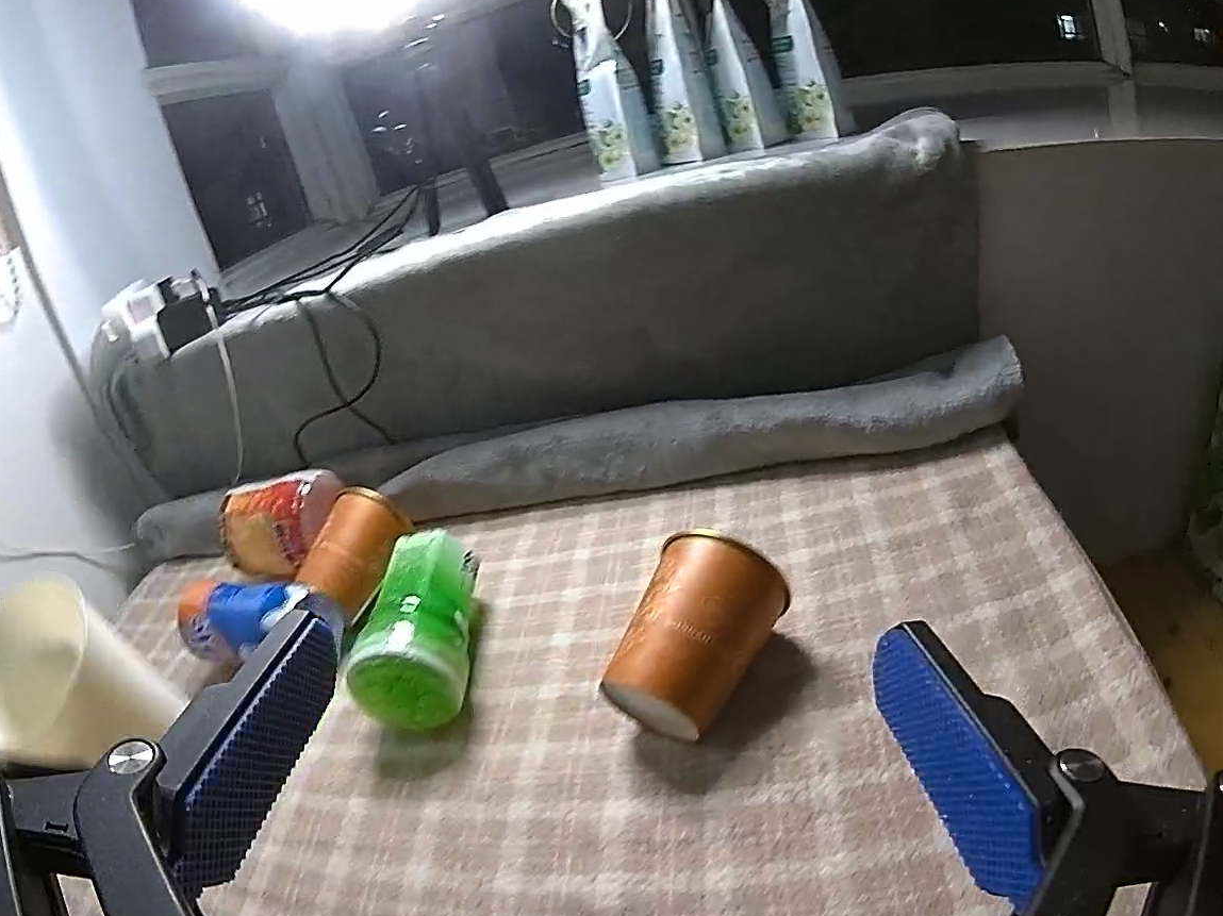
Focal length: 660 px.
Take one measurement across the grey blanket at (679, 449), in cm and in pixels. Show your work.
True size ≈ 5.8 cm
Opposite edges: (671, 402), (686, 482)
Size in pixels = √((686 − 671)² + (482 − 402)²) = 81 px
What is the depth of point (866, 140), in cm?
40.1
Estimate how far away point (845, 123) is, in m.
0.518
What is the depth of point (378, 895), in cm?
24.6
